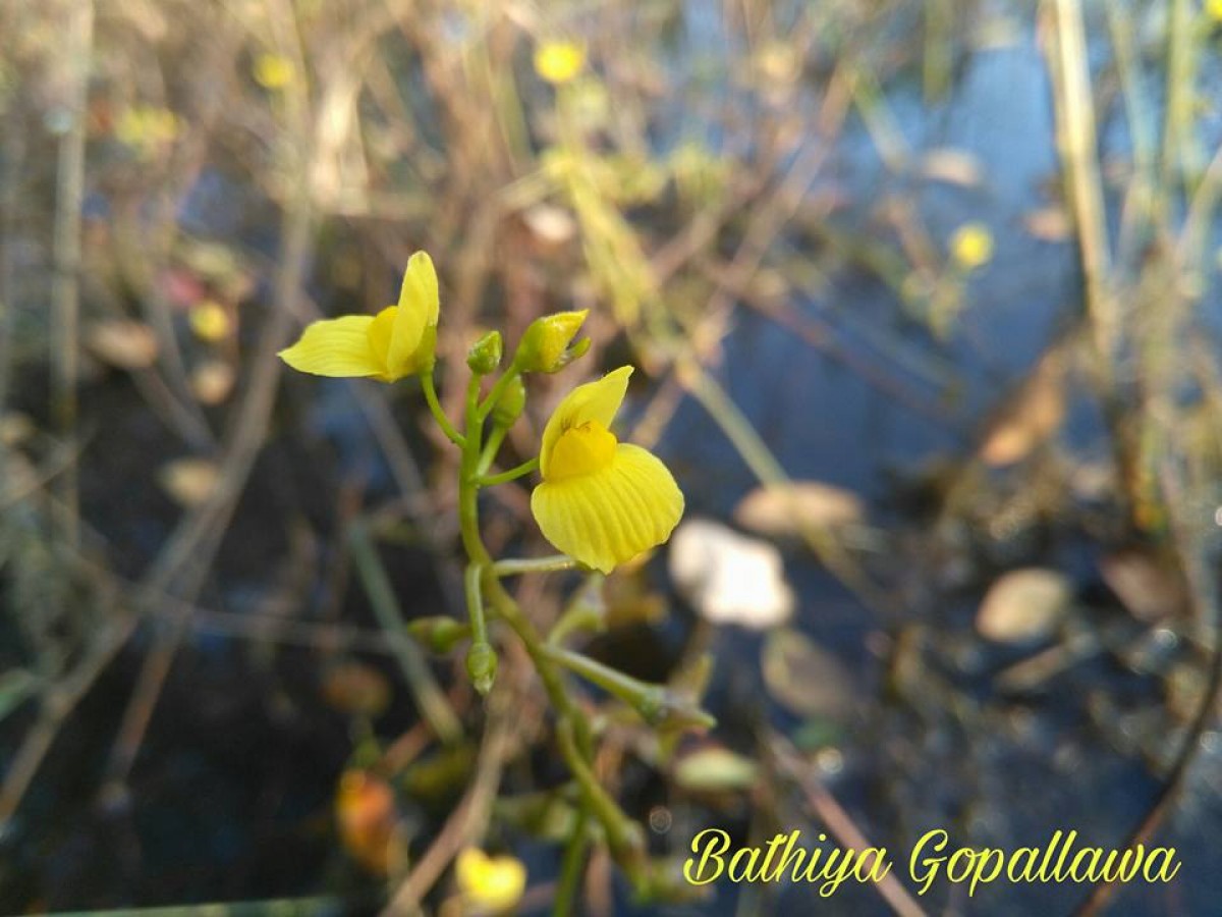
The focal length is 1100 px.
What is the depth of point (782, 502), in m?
0.194
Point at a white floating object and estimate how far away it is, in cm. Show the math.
Location: (729, 575)
Edge pixels: (672, 537), (788, 615)
Size in the image = √((788 - 672)² + (615 - 537)²) = 140 px
Actual size ≈ 2.2 cm
Distance from the camera = focal length × actual size / size in the image = 1100 × 2.2 / 140 = 17.3 cm
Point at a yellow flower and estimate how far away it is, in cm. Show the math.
Location: (601, 481)
Edge pixels: (579, 385), (621, 561)
Size in the image = √((621 - 579)² + (561 - 385)²) = 181 px
Actual size ≈ 1.4 cm
Distance from the camera = focal length × actual size / size in the image = 1100 × 1.4 / 181 = 8.5 cm
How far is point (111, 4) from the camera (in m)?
0.208
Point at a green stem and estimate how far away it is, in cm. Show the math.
Location: (536, 648)
Edge pixels: (469, 384), (634, 882)
Size in the image = √((634 - 469)² + (882 - 384)²) = 525 px
Actual size ≈ 4.7 cm
Distance from the camera = focal length × actual size / size in the image = 1100 × 4.7 / 525 = 9.8 cm
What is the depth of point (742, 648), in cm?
17.6
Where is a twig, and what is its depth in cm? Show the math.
Location: (399, 638)
Edge pixels: (350, 524), (451, 741)
Size in the image = √((451 - 350)² + (741 - 524)²) = 239 px
Actual size ≈ 3.7 cm
Distance from the camera = focal length × actual size / size in the image = 1100 × 3.7 / 239 = 17.0 cm
